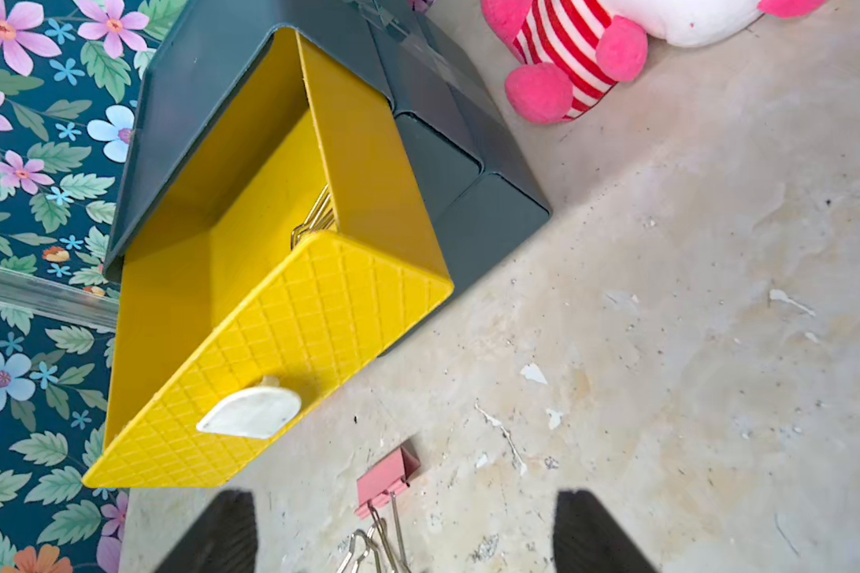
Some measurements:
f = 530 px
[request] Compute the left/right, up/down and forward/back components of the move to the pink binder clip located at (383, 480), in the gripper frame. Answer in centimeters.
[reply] 0.9 centimetres to the left, then 23.1 centimetres down, then 19.2 centimetres forward
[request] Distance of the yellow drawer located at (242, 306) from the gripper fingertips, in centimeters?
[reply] roughly 9.9 centimetres
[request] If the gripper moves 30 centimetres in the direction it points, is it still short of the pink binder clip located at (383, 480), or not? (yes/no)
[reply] No
